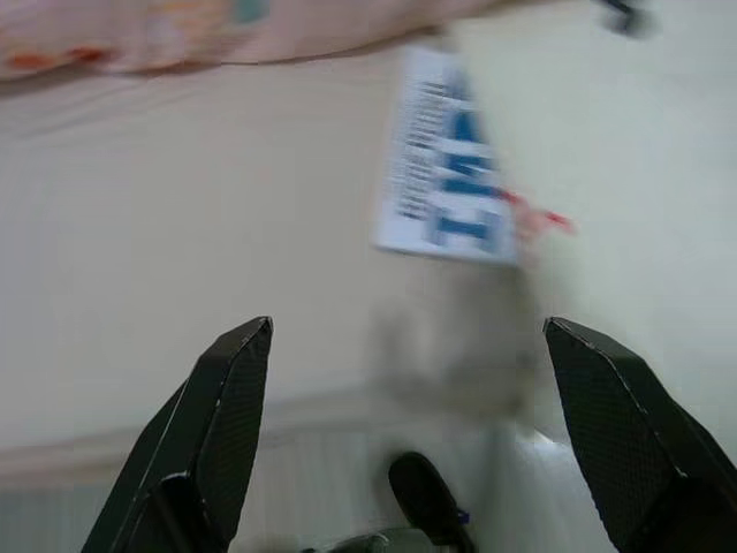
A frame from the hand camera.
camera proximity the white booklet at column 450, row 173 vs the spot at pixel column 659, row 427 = spot at pixel column 659, row 427
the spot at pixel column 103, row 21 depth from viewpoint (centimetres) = 32.5
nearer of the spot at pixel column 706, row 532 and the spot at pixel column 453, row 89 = spot at pixel column 706, row 532
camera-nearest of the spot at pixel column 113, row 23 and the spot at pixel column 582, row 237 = spot at pixel column 582, row 237
